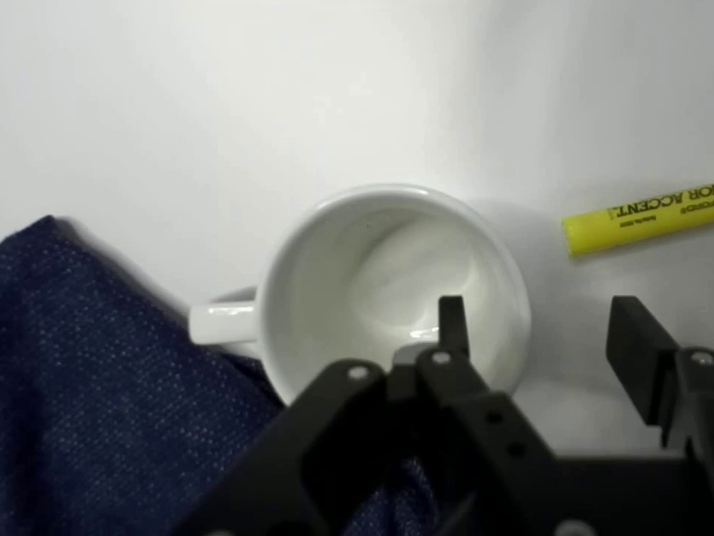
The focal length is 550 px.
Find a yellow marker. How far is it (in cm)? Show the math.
Pixel: (704, 205)
Opposite edges: (700, 186), (709, 223)
Size in the image = sqrt((709 - 700)^2 + (223 - 186)^2) = 38 px
True size ≈ 1.7 cm
Distance from the camera = focal length * true size / size in the image = 550 * 1.7 / 38 = 24.6 cm
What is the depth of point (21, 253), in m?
0.246
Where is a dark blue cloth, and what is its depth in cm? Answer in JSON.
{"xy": [83, 386], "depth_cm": 25.6}
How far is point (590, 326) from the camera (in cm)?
26.6
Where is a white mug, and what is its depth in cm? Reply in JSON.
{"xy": [396, 246], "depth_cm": 26.5}
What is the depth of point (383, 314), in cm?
27.1
